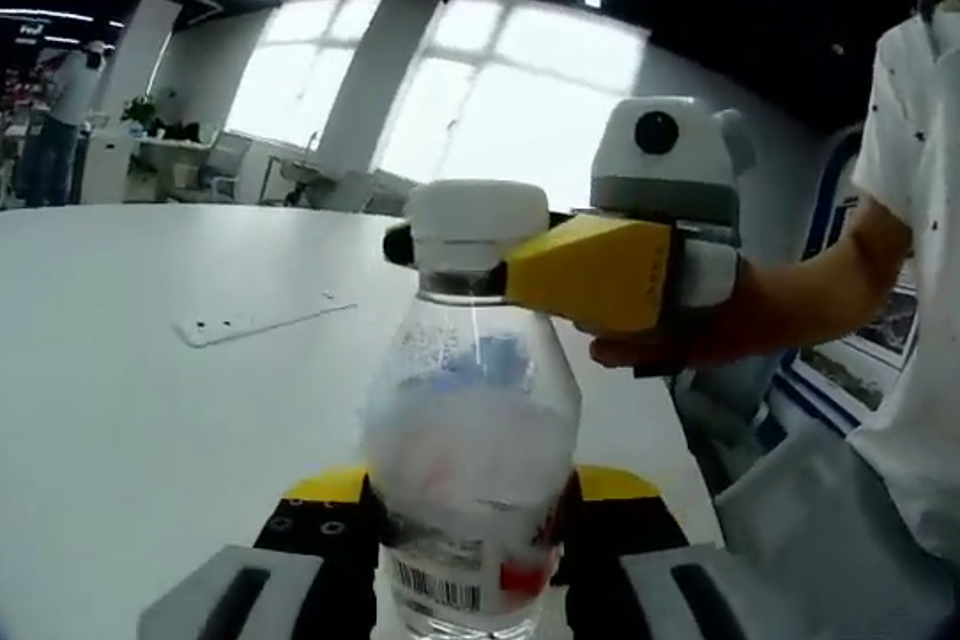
Q: Figure out the length of the white cap @ <467, 223>.
A: Approximately 0.029 metres.
Q: How far into the scene is the white cap @ <467, 223>, counting from the camera?
A: Approximately 0.072 metres.
Q: How wide is the white cap @ <467, 223> where the fingers would close on it?
A: Approximately 0.018 metres.
